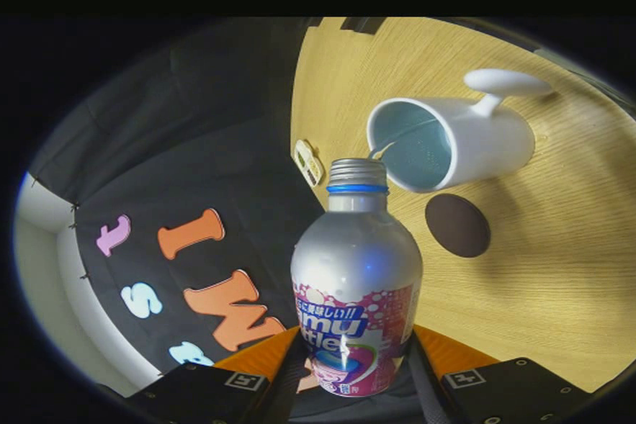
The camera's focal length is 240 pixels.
- For my lab report, what is the width of the bottle?
- 0.059 meters.
- What's the depth to the bottle?
- 0.094 meters.
- whats closer to the camera the white cup or the dark round coaster
- The white cup.
- Straight-line distance, the dark round coaster at 455,220 to the white cup at 462,139?
- 0.142 meters.
